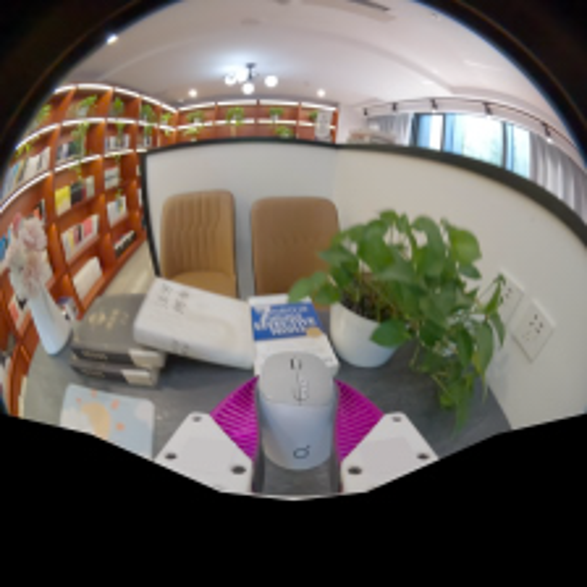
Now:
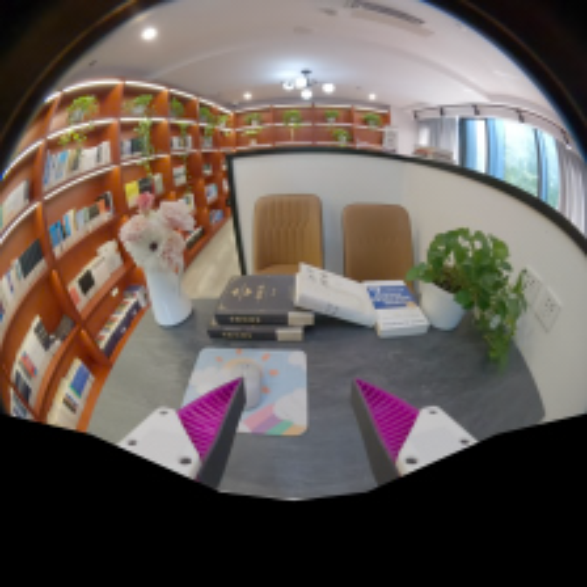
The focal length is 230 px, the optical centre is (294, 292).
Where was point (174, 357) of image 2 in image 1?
[52, 391]
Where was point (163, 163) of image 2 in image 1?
[96, 166]
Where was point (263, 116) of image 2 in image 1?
[206, 114]
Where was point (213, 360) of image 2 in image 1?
[74, 400]
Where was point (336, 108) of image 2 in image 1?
[282, 106]
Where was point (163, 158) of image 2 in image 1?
[96, 160]
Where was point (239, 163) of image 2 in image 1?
[153, 160]
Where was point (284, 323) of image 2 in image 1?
[130, 363]
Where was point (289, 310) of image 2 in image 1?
[131, 347]
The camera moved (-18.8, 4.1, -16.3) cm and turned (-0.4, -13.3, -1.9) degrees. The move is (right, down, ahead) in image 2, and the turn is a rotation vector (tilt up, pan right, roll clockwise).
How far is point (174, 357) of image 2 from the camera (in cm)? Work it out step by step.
Same point in image 1: (52, 391)
Lens distortion: too large to triangulate
Depth ≈ 49.3 cm
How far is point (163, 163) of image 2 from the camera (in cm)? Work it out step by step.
Same point in image 1: (96, 166)
Lens distortion: too large to triangulate
Depth ≈ 180.9 cm
